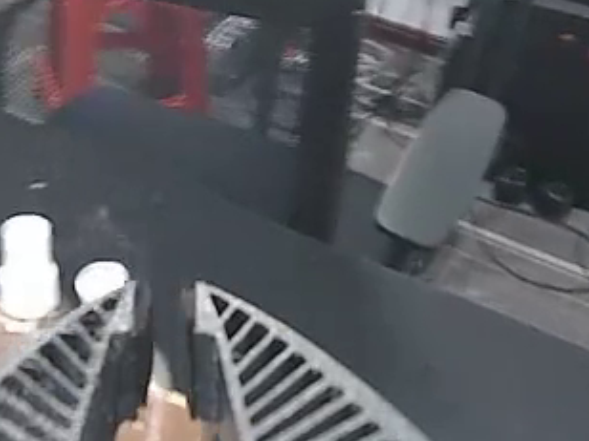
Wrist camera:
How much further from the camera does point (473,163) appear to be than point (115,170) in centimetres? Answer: ~17.8 cm
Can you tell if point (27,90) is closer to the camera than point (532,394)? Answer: no
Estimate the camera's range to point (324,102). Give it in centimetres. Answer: ~47.9 cm
